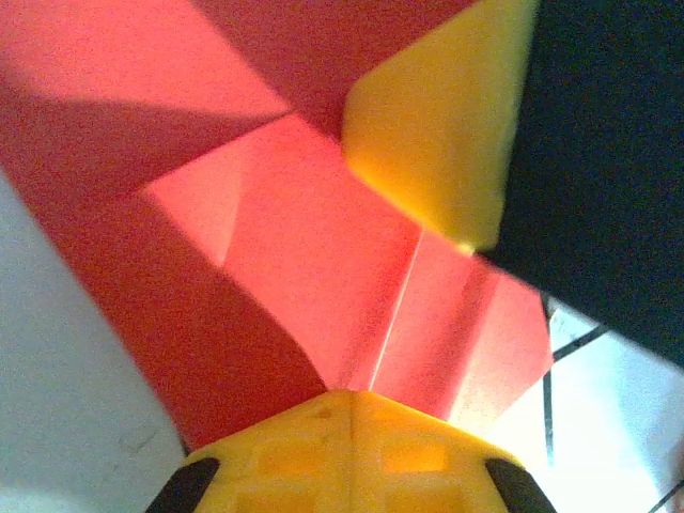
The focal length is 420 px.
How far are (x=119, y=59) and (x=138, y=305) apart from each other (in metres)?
0.039

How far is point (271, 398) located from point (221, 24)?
7.0cm

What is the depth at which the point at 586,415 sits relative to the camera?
0.144 metres

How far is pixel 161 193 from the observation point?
7.0 centimetres

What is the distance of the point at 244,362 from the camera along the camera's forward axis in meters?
0.082

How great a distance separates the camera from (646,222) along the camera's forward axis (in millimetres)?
48

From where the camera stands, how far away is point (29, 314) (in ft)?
0.211

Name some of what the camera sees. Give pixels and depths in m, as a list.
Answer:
- paper [310, 289]: 0.086 m

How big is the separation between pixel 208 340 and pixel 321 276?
2.5 centimetres

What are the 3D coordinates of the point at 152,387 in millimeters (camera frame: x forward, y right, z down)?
(75, -33, 23)

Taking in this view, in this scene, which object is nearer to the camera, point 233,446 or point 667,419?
point 233,446

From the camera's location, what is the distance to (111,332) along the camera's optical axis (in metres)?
0.070

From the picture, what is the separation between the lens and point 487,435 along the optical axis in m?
0.120

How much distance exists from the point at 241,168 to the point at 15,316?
0.138ft

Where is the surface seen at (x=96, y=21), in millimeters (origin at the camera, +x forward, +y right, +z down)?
(62, -36, -35)

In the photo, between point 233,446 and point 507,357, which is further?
point 507,357

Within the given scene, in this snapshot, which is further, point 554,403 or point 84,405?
point 554,403

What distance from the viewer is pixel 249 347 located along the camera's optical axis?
0.082 m
